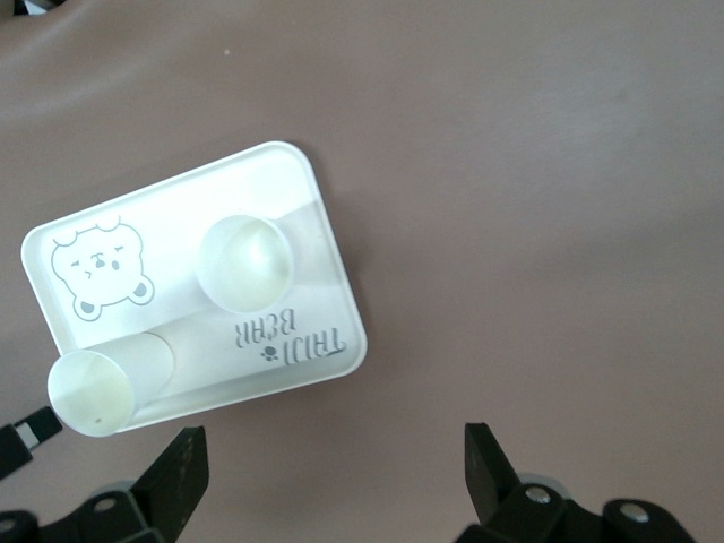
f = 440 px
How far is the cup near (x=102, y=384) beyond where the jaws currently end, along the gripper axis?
About 0.19 metres.
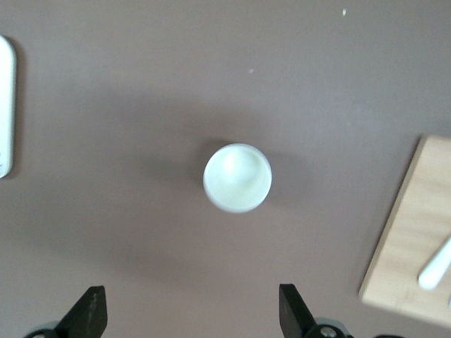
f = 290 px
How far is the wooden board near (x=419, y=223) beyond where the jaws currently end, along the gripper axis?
About 0.21 metres.
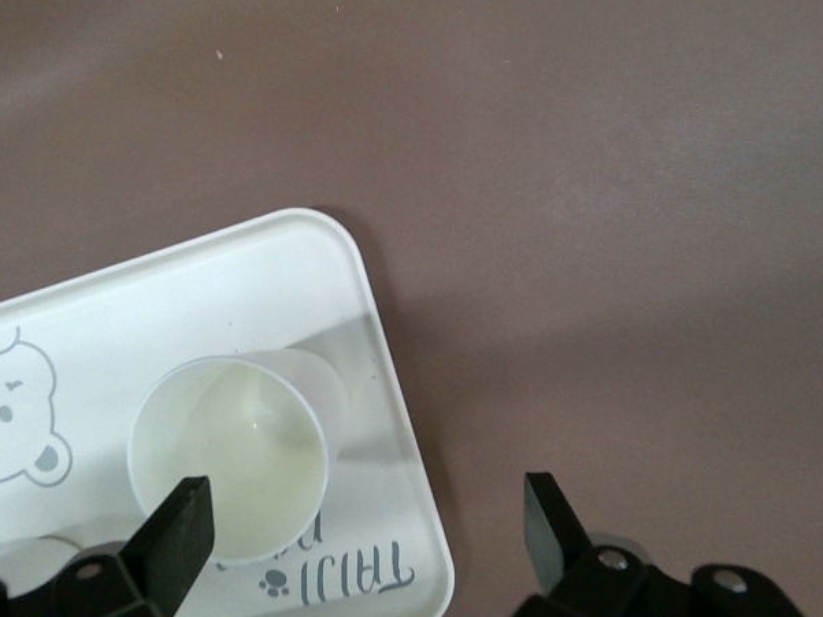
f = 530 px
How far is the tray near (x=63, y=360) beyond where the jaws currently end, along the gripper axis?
About 0.13 metres.
